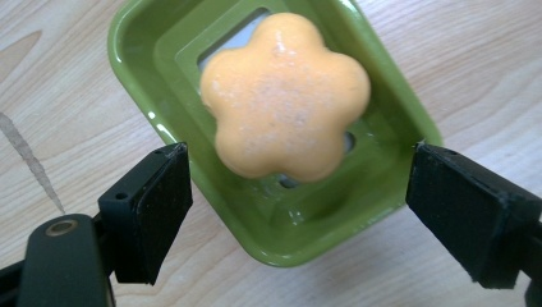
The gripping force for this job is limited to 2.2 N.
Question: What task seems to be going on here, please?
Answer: The gripper seems to be positioned to grasp the flower-shaped object or the green dish holding it.

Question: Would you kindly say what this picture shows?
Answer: It shows an orange flower-shaped object in a green dish on a wood-grain surface, with black gripper jaws on either side.

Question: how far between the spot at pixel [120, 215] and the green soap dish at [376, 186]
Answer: Around 97 millimetres.

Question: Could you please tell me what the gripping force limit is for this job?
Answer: 2.2 N

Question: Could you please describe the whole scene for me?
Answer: A pale orange, flower-shaped object that looks like a bar of soap sits in a green, rounded rectangular dish with slots in its base. The dish rests on a light wood-grain surface. Two black gripper jaws reach in from the left and right.

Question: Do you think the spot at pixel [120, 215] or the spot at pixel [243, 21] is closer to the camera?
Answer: The spot at pixel [120, 215].

